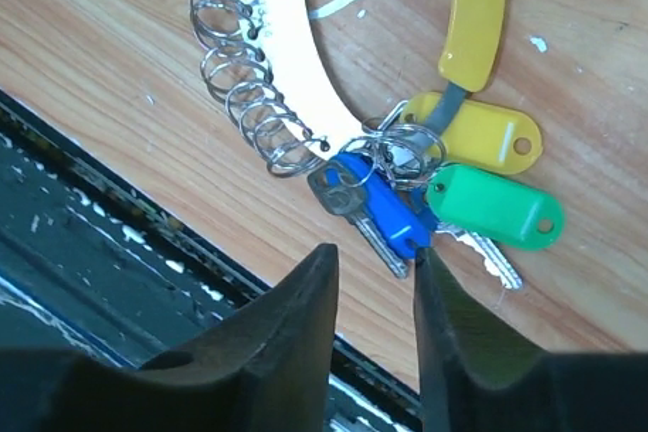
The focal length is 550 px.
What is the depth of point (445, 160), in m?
0.193
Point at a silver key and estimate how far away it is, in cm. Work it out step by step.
Pixel: (498, 265)
Edges: (449, 224), (522, 283)
Size in pixels = √((522 − 449)² + (283 − 224)²) = 94 px
Physical size ≈ 3.4 cm
Depth = focal length × physical size / size in pixels = 550 × 3.4 / 94 = 19.9 cm
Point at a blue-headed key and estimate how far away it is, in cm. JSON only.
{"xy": [404, 232], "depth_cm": 19.9}
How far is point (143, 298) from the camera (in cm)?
24.5
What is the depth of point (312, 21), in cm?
19.6
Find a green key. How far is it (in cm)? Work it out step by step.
Pixel: (492, 206)
Edges: (430, 184), (562, 231)
Size in pixels = √((562 − 430)² + (231 − 184)²) = 140 px
Physical size ≈ 4.9 cm
Depth = focal length × physical size / size in pixels = 550 × 4.9 / 140 = 19.2 cm
